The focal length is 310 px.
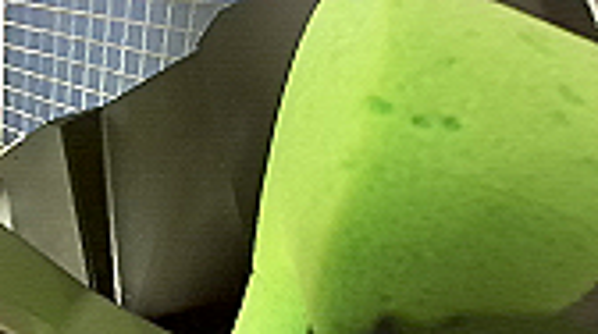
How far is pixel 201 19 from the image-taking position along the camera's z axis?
54.7 cm

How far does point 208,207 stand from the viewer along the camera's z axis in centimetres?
28.2

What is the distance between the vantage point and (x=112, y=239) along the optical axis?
1.094 feet

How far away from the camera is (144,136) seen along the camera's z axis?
1.083 feet

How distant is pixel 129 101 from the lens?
348 millimetres

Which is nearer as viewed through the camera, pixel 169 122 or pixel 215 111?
pixel 215 111

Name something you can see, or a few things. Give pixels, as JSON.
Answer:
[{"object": "bright green sponge", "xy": [446, 179]}]

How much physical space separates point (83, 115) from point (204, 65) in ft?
0.654

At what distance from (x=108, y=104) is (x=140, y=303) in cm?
22.8

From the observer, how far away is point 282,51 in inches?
8.47

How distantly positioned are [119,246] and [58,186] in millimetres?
92

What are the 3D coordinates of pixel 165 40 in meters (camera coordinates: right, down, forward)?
(-0.235, -0.243, 0.582)

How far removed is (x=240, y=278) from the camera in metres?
0.267

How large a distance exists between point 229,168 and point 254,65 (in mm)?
79

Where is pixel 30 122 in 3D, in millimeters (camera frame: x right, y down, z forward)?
(-648, -118, 768)

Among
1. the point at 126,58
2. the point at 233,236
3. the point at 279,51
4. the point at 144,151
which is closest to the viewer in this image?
the point at 279,51

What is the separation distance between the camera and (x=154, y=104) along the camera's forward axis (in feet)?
1.075
